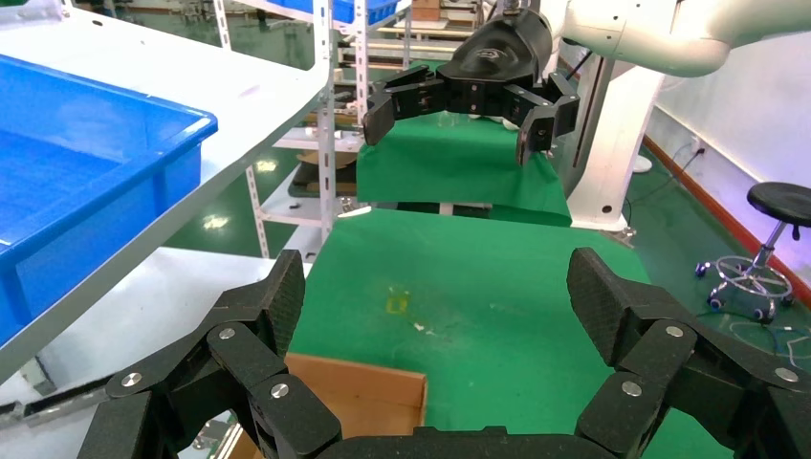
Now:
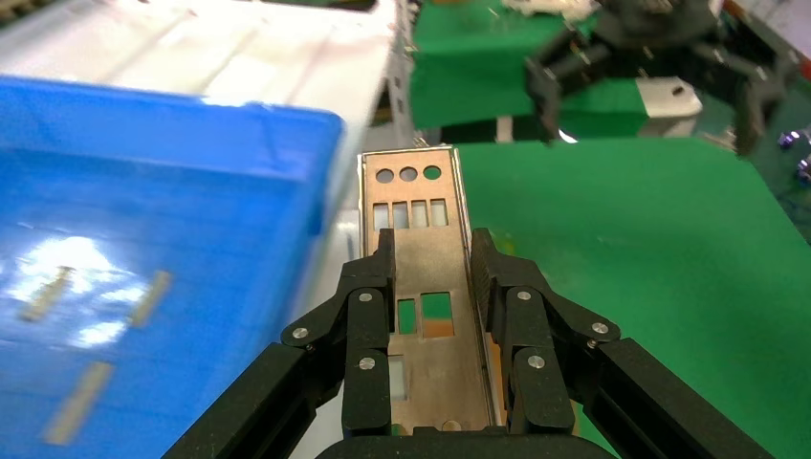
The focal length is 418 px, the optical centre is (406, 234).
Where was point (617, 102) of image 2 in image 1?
[545, 202]
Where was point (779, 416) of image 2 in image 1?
out of view
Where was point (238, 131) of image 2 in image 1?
[117, 115]
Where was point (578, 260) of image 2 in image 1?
[467, 322]
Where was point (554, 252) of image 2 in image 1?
[446, 313]
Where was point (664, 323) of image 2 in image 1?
[536, 391]
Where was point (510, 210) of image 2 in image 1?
[414, 270]
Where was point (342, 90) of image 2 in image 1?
[254, 119]
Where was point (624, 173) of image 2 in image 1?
[528, 253]
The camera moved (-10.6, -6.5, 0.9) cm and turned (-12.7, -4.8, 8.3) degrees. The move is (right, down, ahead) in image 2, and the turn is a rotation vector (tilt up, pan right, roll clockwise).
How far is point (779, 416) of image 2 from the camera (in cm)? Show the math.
Same point in image 1: out of view, so can't triangulate
Depth by eye ≈ 46.5 cm
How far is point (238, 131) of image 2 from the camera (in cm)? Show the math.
Same point in image 1: (117, 115)
Lens distortion: small
Corrected for the turn = (117, 115) rotated by (12.7, 4.8, -8.3) degrees = (125, 60)
Parallax in x = 125 − 238 = -113 px
Pixels from centre = 125 − 406 = -281 px
Depth = (focal length × move right − pixels from centre × move ahead) / parallax = (418 × (-10.6) − (-281) × 0.9) / (-113) = (-4430.8 − (-252.9)) / (-113) = -4177.9 / (-113) = 37.0 cm
